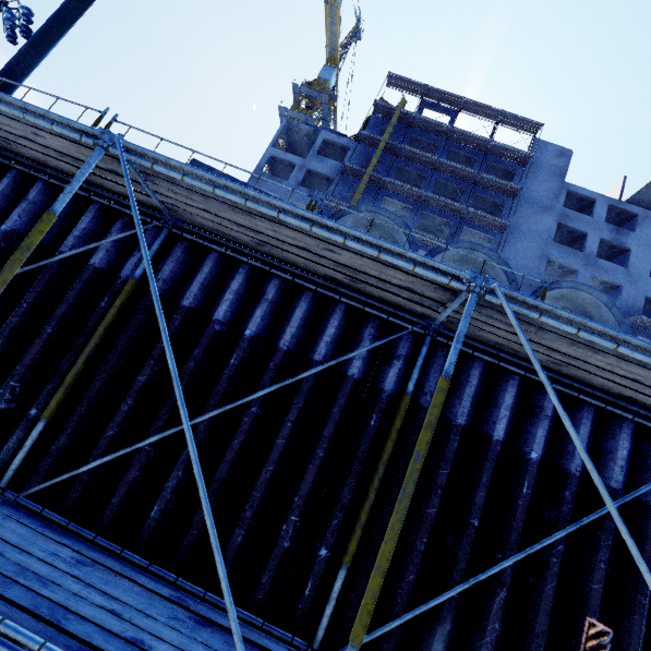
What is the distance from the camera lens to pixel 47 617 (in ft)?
9.02

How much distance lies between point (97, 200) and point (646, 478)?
27.3ft

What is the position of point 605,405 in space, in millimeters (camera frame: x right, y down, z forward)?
(3542, 1003, 4297)

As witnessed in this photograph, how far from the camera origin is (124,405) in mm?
4508

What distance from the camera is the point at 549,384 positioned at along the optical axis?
286 cm

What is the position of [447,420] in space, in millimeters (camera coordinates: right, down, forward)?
(1591, 1231, 4476)

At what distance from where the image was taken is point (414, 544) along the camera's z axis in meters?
4.02

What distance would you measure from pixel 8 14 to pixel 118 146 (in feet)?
83.1

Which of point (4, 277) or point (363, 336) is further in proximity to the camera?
point (363, 336)

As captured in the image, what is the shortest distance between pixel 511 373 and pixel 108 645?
4921 mm

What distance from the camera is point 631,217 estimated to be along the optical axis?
3371 cm

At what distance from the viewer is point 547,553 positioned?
3.99m

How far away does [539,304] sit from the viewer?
312 cm

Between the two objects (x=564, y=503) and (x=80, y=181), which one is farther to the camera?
(x=564, y=503)

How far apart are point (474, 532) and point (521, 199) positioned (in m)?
36.7

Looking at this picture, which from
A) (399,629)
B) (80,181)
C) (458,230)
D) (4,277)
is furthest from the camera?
(458,230)

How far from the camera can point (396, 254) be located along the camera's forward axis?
136 inches

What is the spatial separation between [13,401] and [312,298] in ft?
13.4

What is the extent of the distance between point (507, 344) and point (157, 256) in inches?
196

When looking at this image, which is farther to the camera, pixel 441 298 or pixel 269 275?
pixel 269 275

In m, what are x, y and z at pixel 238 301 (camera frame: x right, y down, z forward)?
(-1.23, -0.34, 4.97)

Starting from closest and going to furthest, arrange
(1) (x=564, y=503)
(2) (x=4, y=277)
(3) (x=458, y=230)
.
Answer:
(2) (x=4, y=277) → (1) (x=564, y=503) → (3) (x=458, y=230)

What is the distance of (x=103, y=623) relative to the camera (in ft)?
9.57
